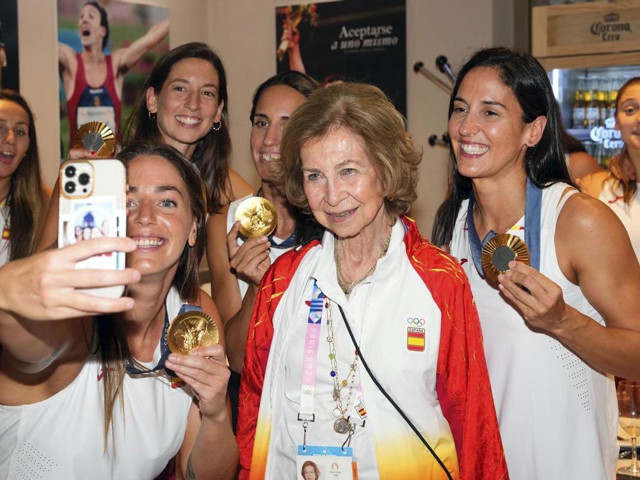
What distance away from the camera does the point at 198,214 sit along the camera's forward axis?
2.62 m

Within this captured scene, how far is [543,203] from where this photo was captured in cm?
242

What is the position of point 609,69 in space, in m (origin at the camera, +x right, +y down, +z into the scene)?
(2.27, -1.34, 5.59)

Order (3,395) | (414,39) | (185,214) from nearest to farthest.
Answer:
(3,395) → (185,214) → (414,39)

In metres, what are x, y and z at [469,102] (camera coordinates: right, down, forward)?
(0.52, -0.48, 2.48)

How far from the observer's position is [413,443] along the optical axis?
213 centimetres

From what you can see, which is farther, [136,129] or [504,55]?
[136,129]

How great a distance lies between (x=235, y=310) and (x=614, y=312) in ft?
5.08

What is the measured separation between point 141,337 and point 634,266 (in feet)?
5.47

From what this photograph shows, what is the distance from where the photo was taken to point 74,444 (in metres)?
2.19

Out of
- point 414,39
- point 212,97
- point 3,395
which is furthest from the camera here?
point 414,39

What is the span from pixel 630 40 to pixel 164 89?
377 cm

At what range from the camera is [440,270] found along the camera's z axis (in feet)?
7.31

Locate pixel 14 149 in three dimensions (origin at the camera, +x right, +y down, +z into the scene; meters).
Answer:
(-1.93, -0.57, 4.55)

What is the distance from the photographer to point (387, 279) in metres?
2.25

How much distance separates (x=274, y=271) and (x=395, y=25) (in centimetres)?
568

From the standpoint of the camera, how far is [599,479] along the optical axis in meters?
2.31

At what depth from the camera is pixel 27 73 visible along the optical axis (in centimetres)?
621

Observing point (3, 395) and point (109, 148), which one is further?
point (109, 148)

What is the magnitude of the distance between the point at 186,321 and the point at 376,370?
0.64m

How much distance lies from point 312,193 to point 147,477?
1.08 m

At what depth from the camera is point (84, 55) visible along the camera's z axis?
6.56m

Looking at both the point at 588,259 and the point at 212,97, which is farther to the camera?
the point at 212,97
